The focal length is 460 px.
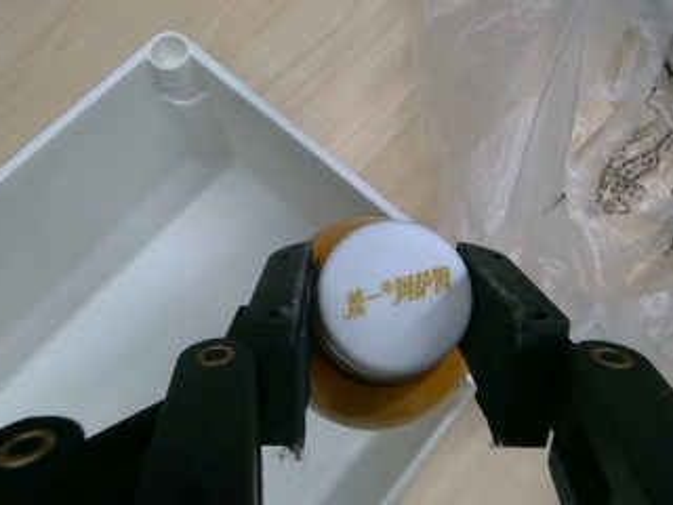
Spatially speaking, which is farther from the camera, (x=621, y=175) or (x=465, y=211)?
(x=621, y=175)

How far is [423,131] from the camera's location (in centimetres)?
28.0

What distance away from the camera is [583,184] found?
10.42 inches

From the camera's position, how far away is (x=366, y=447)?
0.24m

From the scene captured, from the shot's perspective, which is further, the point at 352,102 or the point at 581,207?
the point at 352,102

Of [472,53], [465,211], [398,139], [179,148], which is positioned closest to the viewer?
[465,211]

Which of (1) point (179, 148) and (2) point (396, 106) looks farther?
(2) point (396, 106)

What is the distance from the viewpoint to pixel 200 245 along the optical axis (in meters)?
0.26

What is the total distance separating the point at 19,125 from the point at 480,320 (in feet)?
0.99

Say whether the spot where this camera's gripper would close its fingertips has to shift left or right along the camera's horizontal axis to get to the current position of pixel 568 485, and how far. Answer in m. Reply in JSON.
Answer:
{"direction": "right", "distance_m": 0.023}

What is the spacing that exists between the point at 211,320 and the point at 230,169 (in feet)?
0.29

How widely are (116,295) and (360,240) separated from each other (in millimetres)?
205

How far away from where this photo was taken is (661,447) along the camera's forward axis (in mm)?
51

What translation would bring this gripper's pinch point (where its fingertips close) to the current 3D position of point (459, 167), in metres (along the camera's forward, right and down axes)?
(0.096, 0.045, -0.047)

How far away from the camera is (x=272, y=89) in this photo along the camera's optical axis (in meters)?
0.28

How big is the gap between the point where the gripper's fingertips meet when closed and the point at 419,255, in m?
0.02

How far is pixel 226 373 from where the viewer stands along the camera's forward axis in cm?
6.5

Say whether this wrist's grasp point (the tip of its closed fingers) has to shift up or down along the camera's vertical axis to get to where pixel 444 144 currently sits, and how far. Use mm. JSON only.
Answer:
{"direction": "up", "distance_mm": 60}

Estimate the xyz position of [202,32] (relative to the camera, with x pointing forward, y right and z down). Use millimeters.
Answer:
(294, -86, -141)

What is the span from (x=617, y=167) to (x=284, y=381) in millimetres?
271

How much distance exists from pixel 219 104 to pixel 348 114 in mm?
94

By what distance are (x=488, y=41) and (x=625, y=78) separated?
12.3 cm

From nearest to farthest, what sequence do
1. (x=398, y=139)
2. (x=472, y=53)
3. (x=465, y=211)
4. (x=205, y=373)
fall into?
(x=205, y=373), (x=465, y=211), (x=472, y=53), (x=398, y=139)

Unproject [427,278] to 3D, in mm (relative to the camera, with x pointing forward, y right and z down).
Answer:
(92, 18, 5)

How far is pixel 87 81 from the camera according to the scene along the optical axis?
28.4cm

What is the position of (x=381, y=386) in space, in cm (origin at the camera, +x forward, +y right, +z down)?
(10.1, 1.0, 2.9)

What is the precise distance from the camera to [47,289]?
24.2 cm
